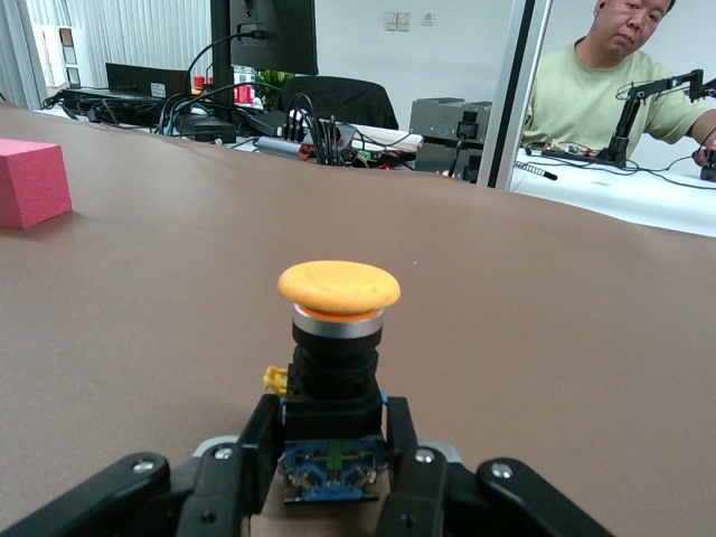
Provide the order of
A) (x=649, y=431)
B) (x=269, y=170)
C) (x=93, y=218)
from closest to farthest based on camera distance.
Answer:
(x=649, y=431)
(x=93, y=218)
(x=269, y=170)

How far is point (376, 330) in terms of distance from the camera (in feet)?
0.429

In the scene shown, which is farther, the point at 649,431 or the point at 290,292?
the point at 649,431

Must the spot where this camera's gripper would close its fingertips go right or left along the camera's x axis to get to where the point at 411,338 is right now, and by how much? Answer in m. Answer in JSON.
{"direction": "right", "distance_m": 0.039}

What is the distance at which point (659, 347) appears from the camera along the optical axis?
269 millimetres

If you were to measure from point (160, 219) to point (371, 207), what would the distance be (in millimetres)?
220

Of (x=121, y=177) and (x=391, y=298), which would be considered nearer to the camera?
(x=391, y=298)

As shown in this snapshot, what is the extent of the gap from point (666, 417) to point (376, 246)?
240mm

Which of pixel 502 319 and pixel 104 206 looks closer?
pixel 502 319

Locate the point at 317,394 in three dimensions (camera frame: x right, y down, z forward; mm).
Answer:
(-14, 37, 133)

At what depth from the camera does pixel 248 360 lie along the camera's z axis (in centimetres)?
22.1

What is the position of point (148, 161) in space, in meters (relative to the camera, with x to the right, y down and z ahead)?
(-0.304, -0.159, 0.615)

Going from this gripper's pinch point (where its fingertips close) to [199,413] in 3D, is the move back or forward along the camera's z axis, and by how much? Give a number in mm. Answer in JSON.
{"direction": "forward", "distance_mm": 20}

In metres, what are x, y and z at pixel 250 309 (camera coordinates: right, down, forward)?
(-0.069, 0.022, 0.268)

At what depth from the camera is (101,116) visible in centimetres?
92.7

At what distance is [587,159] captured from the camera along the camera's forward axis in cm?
108.6

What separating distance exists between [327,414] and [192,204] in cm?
38.0

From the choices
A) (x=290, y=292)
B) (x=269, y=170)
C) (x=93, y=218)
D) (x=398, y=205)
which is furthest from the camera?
(x=269, y=170)

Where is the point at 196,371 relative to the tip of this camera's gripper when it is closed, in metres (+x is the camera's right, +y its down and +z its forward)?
(-0.070, -0.014, 0.045)

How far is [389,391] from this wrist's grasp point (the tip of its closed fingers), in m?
0.051

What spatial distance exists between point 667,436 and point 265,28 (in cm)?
100.6

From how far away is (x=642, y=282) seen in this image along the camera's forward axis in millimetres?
363

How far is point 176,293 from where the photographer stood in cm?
27.8

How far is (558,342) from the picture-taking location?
0.264 metres

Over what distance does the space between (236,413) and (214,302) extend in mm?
102

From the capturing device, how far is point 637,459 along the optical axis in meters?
0.182

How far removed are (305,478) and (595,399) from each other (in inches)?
6.18
